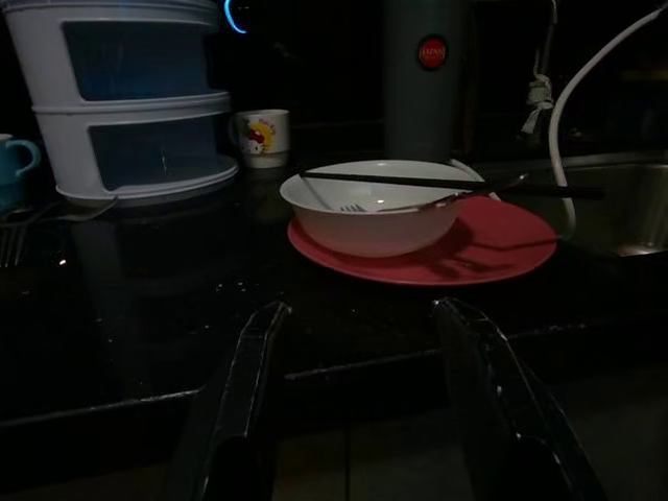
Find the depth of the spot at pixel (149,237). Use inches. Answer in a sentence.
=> Looking through the camera, the spot at pixel (149,237) is about 16.3 inches away.
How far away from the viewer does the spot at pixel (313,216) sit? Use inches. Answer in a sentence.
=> In camera coordinates, the spot at pixel (313,216) has a depth of 12.1 inches.
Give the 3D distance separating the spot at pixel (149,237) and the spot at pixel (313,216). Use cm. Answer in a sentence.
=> The distance of the spot at pixel (149,237) from the spot at pixel (313,216) is about 20.0 centimetres.
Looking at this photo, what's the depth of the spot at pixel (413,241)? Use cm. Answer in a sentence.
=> Relative to the camera, the spot at pixel (413,241) sits at a depth of 30.4 centimetres.
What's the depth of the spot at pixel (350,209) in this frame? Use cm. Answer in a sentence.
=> Looking through the camera, the spot at pixel (350,209) is about 39.6 centimetres away.
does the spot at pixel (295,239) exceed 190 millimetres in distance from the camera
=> Yes.
